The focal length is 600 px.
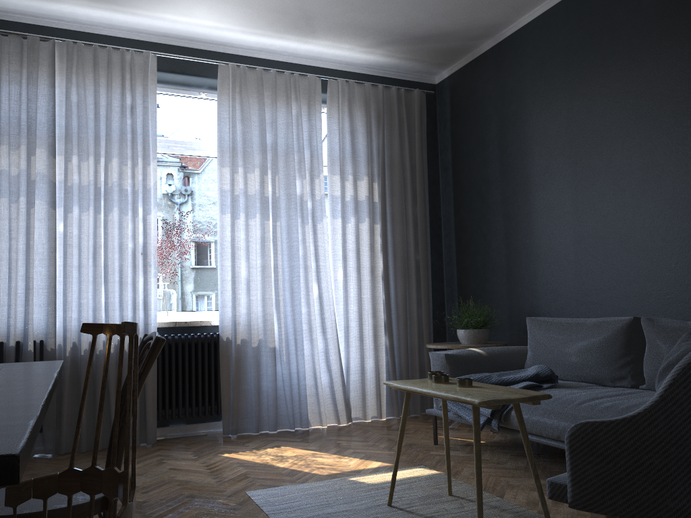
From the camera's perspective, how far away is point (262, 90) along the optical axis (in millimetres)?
4605

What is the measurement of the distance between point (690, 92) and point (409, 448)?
8.50 feet

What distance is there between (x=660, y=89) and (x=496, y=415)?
2.06 metres

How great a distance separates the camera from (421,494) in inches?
110

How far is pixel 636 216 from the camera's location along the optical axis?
11.6ft

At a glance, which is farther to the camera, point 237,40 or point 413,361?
point 413,361

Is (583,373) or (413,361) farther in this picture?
(413,361)

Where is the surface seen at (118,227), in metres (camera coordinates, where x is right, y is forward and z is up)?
(-1.57, 4.15, 0.28)

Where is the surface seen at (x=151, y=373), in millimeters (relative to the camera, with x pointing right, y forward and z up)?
(-1337, 4124, -722)

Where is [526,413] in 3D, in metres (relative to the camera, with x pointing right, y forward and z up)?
(0.91, 3.00, -0.73)

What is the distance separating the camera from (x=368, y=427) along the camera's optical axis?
447cm

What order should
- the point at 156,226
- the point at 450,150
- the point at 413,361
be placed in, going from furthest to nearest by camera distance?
the point at 450,150 → the point at 413,361 → the point at 156,226

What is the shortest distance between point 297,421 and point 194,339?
3.28ft

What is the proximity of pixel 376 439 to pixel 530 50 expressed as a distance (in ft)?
9.83

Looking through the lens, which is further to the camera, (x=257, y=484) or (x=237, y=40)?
(x=237, y=40)

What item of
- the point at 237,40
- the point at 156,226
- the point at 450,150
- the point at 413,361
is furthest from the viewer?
the point at 450,150

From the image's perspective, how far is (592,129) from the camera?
383cm

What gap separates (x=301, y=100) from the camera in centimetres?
480

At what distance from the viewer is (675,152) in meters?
3.30

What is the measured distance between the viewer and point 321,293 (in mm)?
4637

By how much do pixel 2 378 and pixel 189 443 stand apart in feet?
9.33

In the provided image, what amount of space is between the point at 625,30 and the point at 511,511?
2.87 metres

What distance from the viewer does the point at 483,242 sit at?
4872 millimetres
